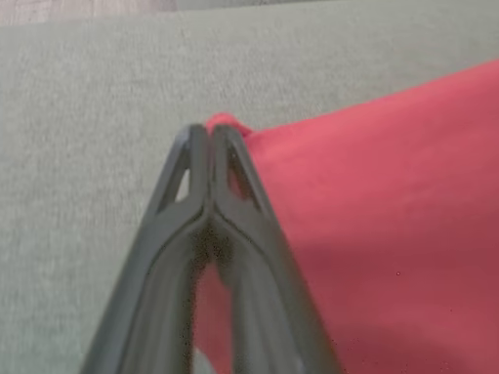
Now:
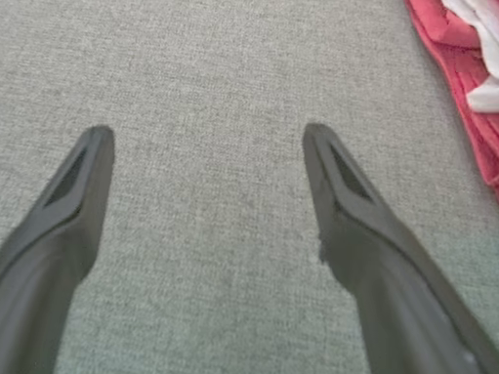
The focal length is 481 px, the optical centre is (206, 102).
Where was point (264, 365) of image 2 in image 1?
out of view
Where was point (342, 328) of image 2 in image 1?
out of view
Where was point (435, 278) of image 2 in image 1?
on the gripper
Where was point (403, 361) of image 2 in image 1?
on the gripper
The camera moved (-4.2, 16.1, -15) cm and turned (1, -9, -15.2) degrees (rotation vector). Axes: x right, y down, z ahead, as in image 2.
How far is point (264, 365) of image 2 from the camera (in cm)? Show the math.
In image 1: out of view, so can't triangulate
Estimated depth ≈ 12.8 cm
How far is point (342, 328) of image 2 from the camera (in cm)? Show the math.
In image 1: out of view, so can't triangulate
Estimated depth ≈ 13.6 cm
